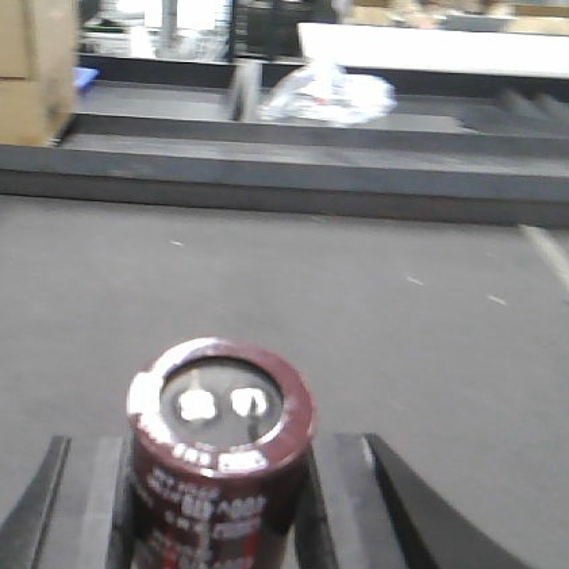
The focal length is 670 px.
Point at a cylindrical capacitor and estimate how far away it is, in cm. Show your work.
Position in the image: (219, 408)
Edges: (134, 476), (304, 476)
Size in pixels = 304 - 134 = 170 px
Actual size ~ 2.8 cm
Depth = focal length * actual size / size in pixels = 670 * 2.8 / 170 = 11.0 cm
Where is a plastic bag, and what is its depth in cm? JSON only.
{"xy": [318, 91], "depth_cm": 156.4}
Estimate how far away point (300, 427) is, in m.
0.111
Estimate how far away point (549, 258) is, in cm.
88.7
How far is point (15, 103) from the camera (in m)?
0.957
